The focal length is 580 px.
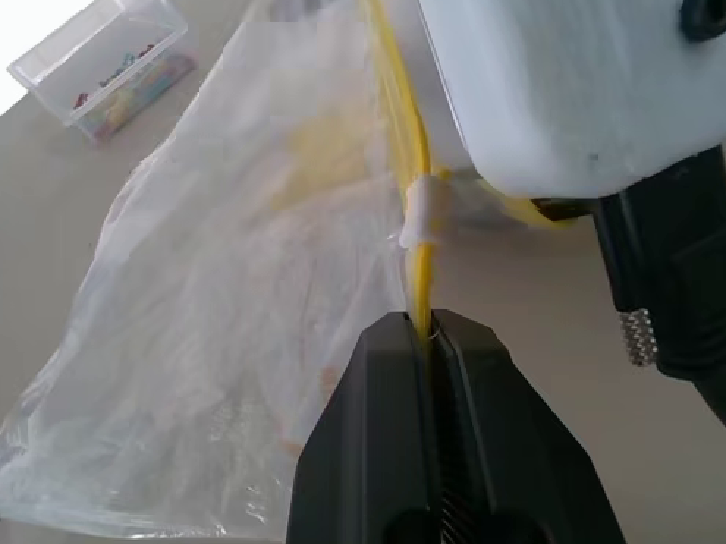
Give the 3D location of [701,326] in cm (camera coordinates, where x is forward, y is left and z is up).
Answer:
(7.8, -4.6, -0.7)

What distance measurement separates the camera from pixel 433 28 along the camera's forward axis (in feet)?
0.22

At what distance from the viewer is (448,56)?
67 mm

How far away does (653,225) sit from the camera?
7.6 cm

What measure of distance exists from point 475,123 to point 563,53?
12mm

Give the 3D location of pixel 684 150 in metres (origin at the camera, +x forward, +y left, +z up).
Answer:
(0.063, -0.035, 0.013)

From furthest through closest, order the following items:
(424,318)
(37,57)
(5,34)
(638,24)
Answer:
(5,34) → (37,57) → (424,318) → (638,24)

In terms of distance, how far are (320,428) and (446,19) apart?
0.05 meters

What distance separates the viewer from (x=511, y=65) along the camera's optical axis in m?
0.06

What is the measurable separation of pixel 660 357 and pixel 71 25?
0.48 meters

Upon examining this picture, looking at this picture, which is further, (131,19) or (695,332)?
(131,19)

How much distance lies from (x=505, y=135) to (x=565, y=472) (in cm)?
3.7

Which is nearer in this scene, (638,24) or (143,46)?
(638,24)

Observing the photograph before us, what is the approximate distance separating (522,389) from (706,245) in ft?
0.10

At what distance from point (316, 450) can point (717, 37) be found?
63mm

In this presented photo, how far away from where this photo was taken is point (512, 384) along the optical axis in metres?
0.07

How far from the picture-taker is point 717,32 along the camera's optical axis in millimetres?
61

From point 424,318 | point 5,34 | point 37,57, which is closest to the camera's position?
point 424,318

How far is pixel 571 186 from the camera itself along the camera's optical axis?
6.2 cm

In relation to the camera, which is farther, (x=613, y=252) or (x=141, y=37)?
(x=141, y=37)

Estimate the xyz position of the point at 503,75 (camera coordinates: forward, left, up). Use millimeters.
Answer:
(61, -15, 20)

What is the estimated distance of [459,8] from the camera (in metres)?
0.06

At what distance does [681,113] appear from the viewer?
6.2cm
